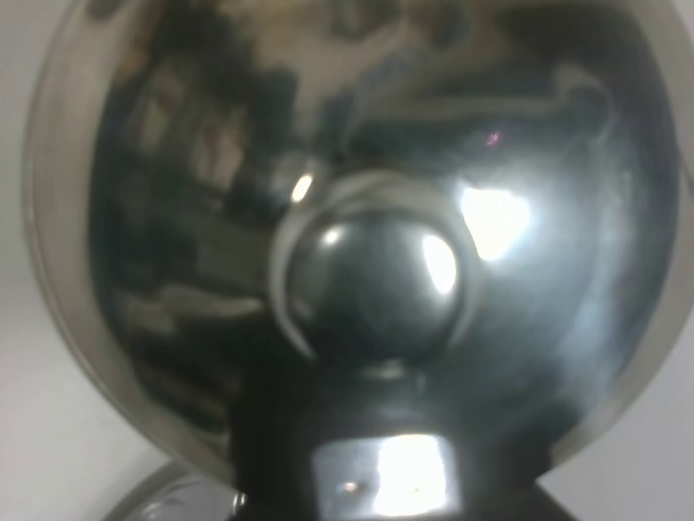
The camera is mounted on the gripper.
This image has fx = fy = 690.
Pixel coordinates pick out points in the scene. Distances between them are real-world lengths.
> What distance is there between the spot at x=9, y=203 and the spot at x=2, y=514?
I'd say 111 mm.
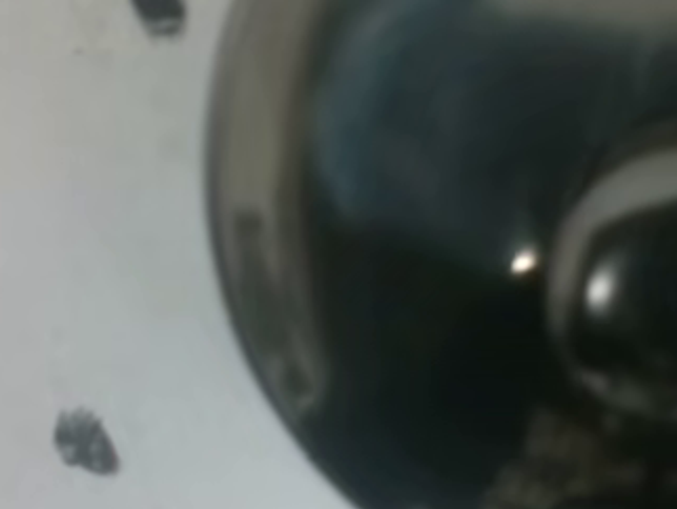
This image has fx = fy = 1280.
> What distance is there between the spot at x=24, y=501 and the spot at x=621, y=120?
I'd say 156 mm.
